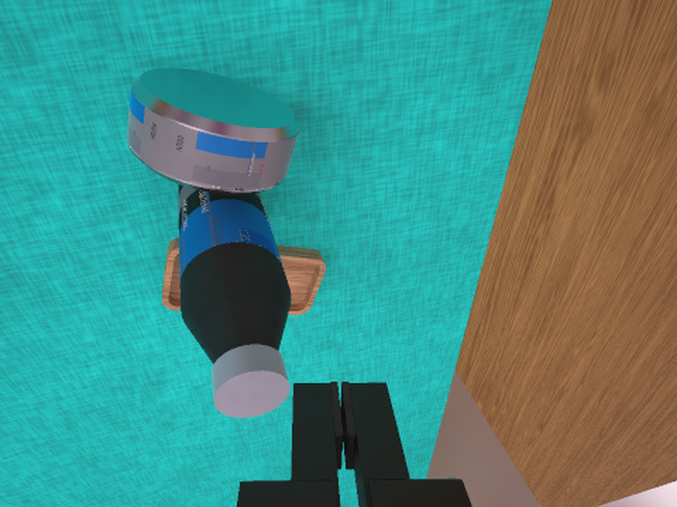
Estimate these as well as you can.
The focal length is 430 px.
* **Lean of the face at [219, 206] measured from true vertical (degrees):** 0
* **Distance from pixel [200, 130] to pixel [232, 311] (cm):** 8
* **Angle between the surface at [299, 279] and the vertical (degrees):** 90
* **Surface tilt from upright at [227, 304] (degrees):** 22
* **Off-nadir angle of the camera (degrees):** 42
